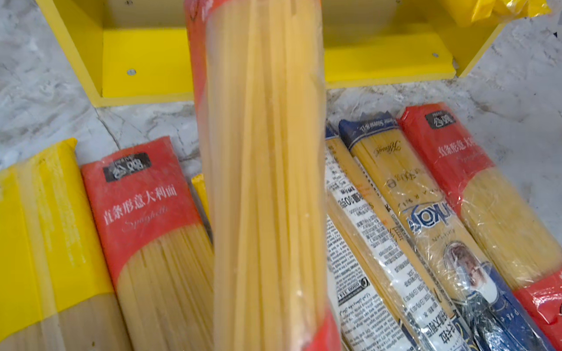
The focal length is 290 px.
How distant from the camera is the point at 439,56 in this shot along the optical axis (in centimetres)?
45.5

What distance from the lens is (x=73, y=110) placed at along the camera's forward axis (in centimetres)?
32.8

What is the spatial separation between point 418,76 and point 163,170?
1.208 ft

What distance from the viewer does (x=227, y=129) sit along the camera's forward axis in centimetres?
7.8

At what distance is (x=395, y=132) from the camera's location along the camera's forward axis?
0.335 m

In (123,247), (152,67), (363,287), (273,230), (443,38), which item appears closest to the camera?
(273,230)

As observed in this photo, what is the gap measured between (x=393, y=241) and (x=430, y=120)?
0.181 m

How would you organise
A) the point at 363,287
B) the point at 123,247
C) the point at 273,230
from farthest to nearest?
the point at 123,247 > the point at 363,287 > the point at 273,230

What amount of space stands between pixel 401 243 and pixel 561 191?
0.879 feet

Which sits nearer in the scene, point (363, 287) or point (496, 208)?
point (363, 287)

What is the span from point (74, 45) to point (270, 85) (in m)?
0.284

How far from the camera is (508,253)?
11.07 inches

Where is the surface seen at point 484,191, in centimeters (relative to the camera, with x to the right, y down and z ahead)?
(21.9, 1.7, 31.2)

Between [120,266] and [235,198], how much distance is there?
207 mm

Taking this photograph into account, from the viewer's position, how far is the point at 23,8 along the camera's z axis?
1.315ft

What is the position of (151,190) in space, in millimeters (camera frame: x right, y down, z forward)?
(-112, 13, 255)

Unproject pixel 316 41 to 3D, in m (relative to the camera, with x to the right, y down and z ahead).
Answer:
(0.011, -0.039, 0.094)

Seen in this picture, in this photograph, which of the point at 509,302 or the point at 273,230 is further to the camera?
the point at 509,302

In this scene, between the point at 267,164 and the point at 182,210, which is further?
the point at 182,210

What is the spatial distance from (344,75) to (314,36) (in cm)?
33.1

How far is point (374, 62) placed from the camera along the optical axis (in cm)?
42.7

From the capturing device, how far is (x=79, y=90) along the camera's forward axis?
0.344m

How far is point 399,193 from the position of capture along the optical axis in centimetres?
29.7
